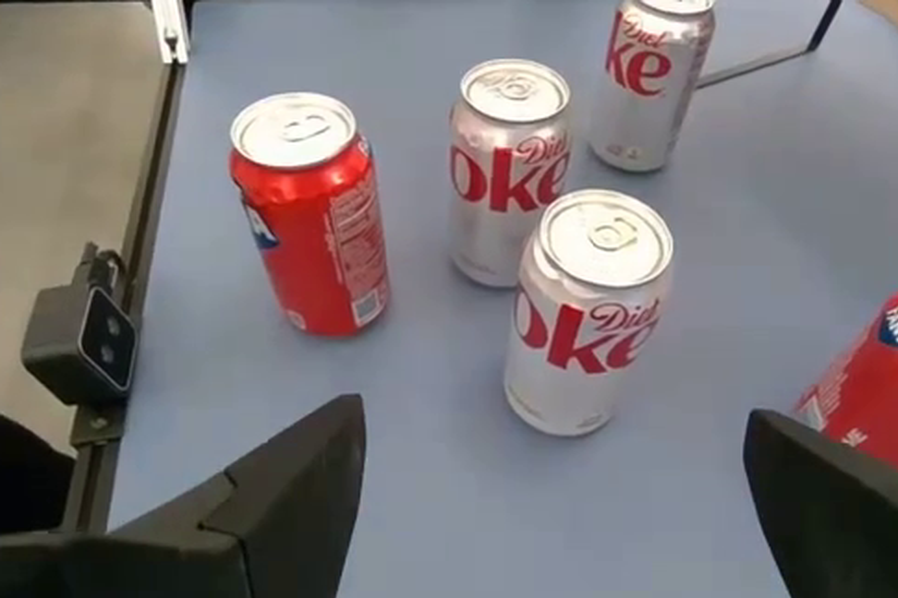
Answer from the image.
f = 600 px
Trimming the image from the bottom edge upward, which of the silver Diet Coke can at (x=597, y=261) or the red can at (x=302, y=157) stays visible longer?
the red can
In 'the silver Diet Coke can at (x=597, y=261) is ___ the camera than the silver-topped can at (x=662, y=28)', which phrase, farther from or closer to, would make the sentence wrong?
farther from
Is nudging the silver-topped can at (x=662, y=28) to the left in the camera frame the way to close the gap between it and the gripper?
yes
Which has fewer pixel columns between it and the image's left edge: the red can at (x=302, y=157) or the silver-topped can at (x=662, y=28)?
the red can
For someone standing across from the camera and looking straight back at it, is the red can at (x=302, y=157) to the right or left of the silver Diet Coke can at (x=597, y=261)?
right
